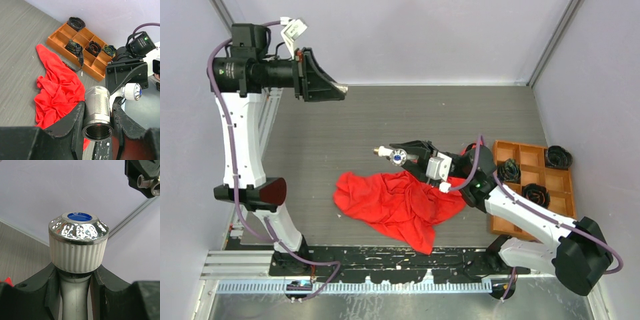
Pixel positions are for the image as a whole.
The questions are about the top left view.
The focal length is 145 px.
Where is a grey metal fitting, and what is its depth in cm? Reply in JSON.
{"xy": [98, 110], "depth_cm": 11.8}
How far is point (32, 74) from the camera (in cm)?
61.7
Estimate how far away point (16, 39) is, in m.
0.66
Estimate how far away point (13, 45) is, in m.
0.63
